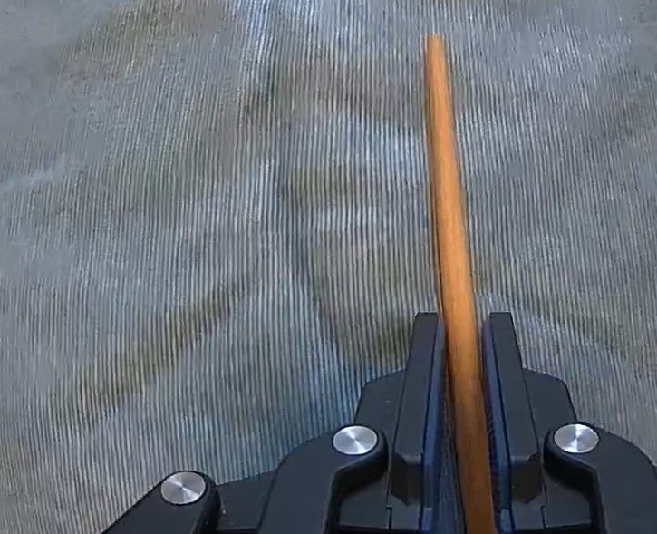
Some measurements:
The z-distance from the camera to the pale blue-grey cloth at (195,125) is 14.2 centimetres.
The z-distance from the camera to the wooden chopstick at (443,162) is 13.5 centimetres.
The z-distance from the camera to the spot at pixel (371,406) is 9.6 centimetres.
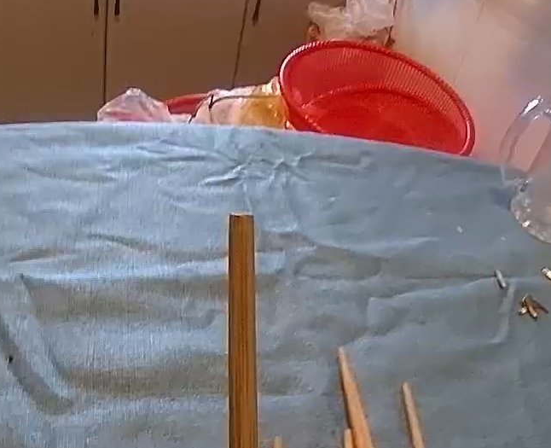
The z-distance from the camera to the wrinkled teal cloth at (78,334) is 30.7 centimetres.
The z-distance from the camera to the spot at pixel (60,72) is 135.7 centimetres.
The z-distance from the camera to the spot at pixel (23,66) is 130.9 centimetres.
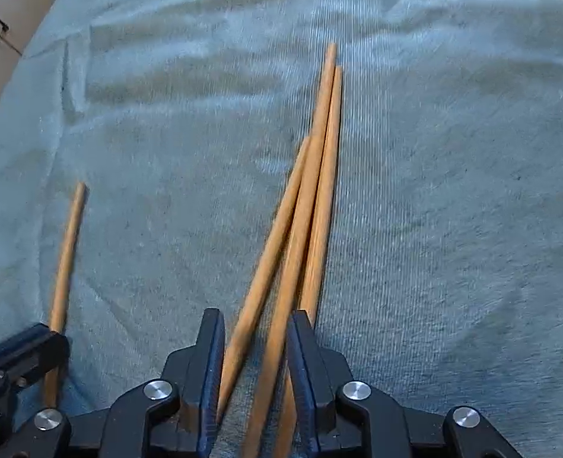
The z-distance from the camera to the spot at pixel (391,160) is 16.0 centimetres.
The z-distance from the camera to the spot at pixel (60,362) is 16.5 centimetres.
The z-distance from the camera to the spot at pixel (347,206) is 15.8 centimetres.
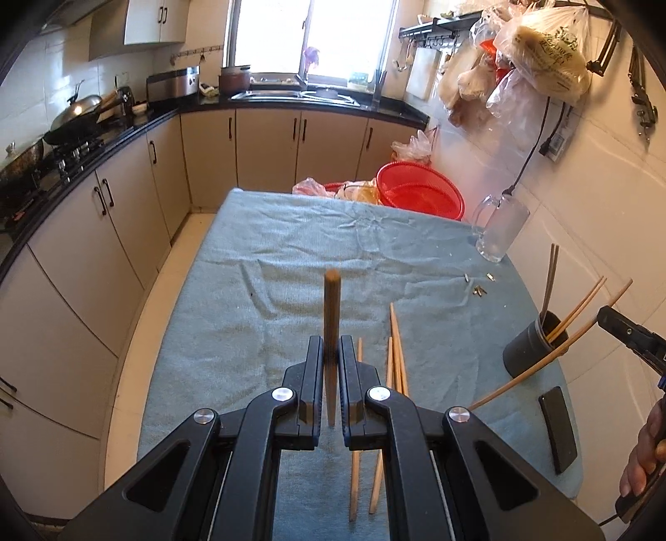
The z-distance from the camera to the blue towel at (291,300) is 36.8 centimetres.
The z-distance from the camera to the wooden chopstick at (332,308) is 10.6 centimetres.
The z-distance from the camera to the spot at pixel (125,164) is 73.7 centimetres.
